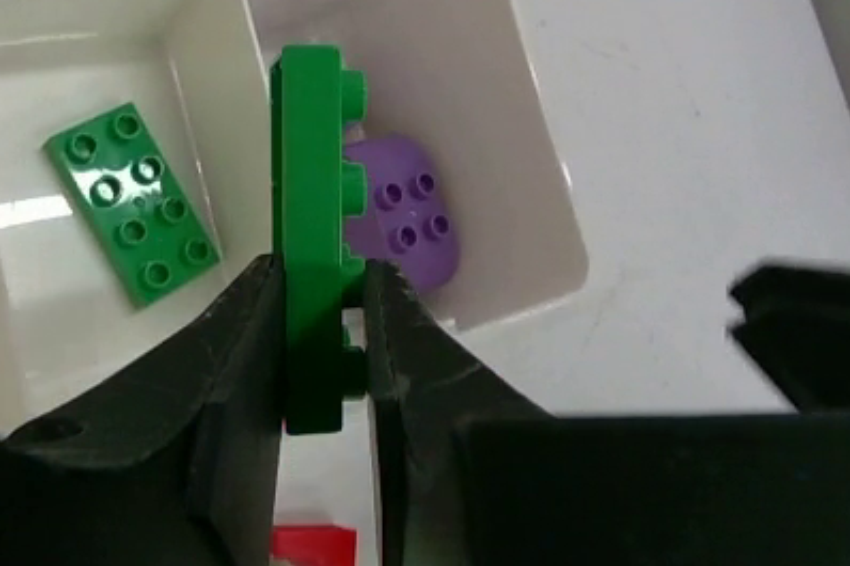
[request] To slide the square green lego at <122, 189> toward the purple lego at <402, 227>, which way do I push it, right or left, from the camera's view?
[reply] Right.
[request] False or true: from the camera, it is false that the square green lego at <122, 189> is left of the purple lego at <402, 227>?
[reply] False.
